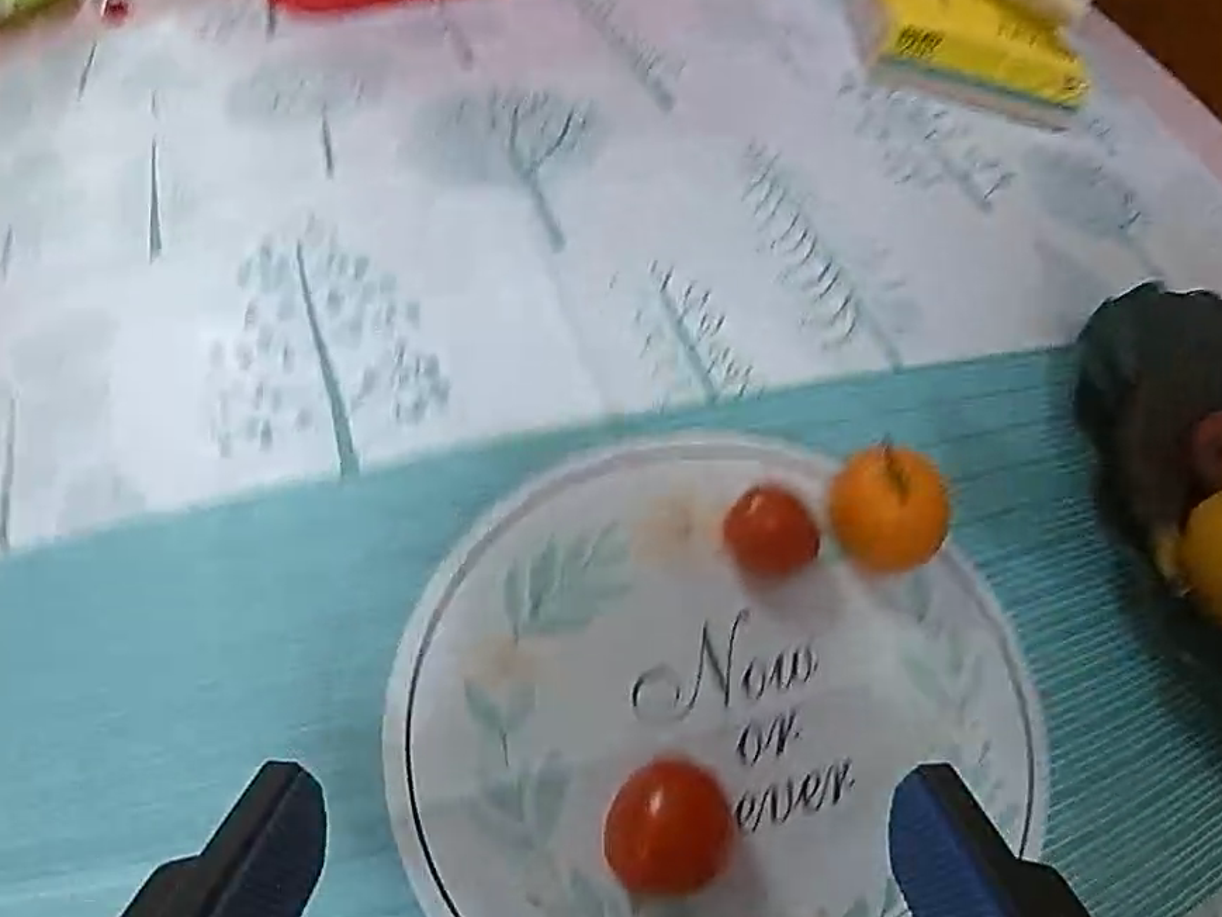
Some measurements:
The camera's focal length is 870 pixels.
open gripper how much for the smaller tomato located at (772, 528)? 2.8 centimetres
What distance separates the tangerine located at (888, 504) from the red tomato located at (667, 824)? 11.6 centimetres
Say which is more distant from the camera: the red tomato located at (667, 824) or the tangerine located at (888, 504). the tangerine
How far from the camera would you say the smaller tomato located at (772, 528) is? 24.9 centimetres
